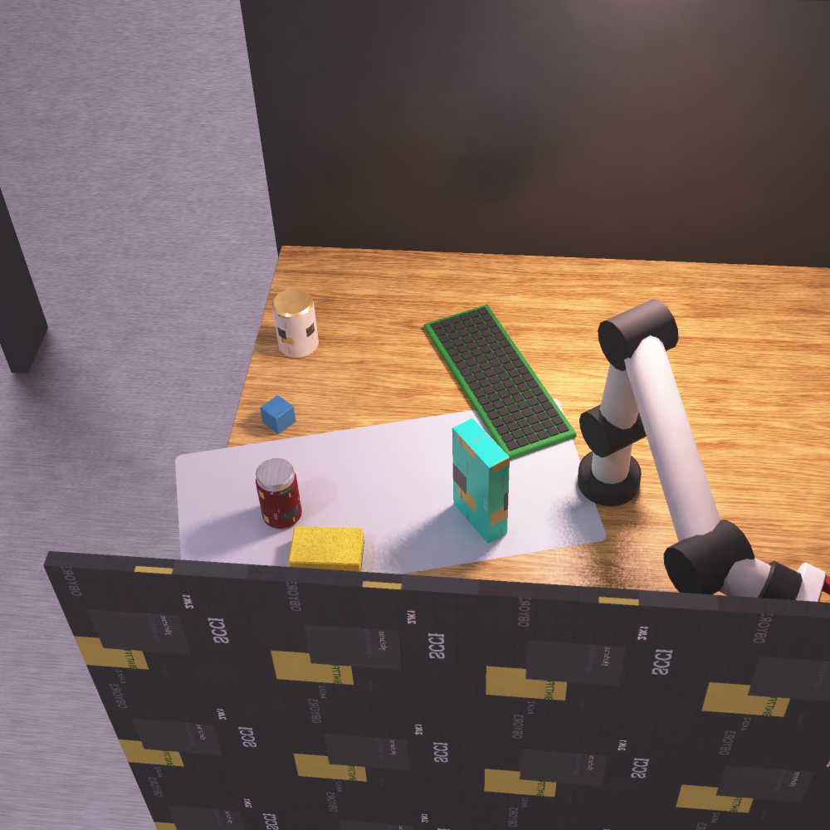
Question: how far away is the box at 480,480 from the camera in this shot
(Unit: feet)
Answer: approx. 6.2 ft

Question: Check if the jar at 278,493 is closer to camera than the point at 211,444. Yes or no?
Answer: yes

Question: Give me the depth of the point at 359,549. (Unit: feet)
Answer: approx. 6.4 ft

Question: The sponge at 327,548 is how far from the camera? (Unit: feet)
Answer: approx. 6.4 ft

